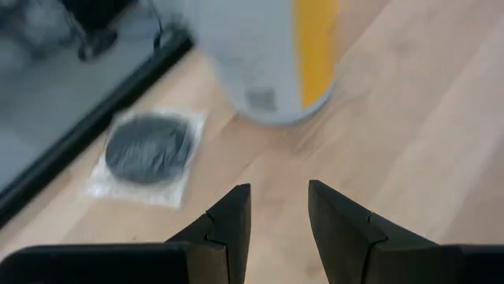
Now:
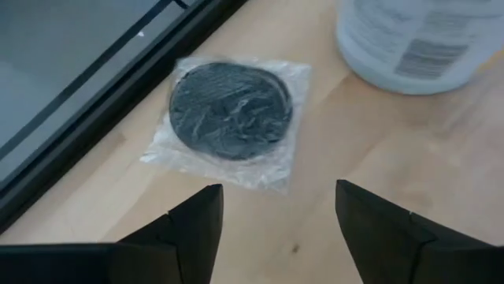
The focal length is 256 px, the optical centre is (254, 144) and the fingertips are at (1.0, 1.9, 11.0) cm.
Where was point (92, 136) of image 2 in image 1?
[49, 174]
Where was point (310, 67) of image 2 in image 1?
[207, 112]
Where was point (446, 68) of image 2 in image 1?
[275, 103]
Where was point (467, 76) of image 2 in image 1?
[301, 108]
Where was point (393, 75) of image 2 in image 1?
[251, 111]
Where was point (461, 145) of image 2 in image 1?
[310, 158]
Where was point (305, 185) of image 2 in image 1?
[194, 199]
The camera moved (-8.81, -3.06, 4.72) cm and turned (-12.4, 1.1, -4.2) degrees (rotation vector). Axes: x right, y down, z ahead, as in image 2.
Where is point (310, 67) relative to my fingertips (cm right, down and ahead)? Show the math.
Match in image 1: (207, 112)
Lens distortion: small
Corrected for the turn = (207, 112) rotated by (12.4, -1.1, 4.2) degrees = (204, 49)
Shift in x = 204 - 310 = -106 px
Pixels from centre = 204 - 254 = -50 px
Depth = (focal length * move right - pixels from centre * move ahead) / shift = (256 * (-8.81) - (-50) * 4.72) / (-106) = (-2255.36 - (-236)) / (-106) = -2019.36 / (-106) = 19.1 cm
Right of the camera = (x - centre x) * depth / focal length = (310 - 254) * 19.1 / 256 = 4.2 cm
Down from the camera = (y - centre y) * depth / focal length = (67 - 144) * 19.1 / 256 = -5.7 cm
Offset = (right, down, depth) - fingertips = (4.2, -5.7, 19.1) - (1.0, 1.9, 11.0) = (3.2, -7.6, 8.1) cm
Is that point where the fingertips would close? no
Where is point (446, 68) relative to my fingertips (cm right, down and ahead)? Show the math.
Match in image 1: (275, 103)
Lens distortion: small
Corrected for the turn = (275, 103) rotated by (12.4, -1.1, 4.2) degrees = (276, 45)
Shift in x = 276 - 446 = -170 px
Pixels from centre = 276 - 254 = 22 px
Depth = (focal length * move right - pixels from centre * move ahead) / shift = (256 * (-8.81) - 22 * 4.72) / (-170) = (-2255.36 - 103.84) / (-170) = -2359.2 / (-170) = 13.9 cm
Right of the camera ≈ 10.6 cm
Down from the camera ≈ -4.2 cm
Offset = (right, down, depth) - fingertips = (10.6, -4.2, 13.9) - (1.0, 1.9, 11.0) = (9.6, -6.1, 2.9) cm
Is that point where the fingertips would close? no
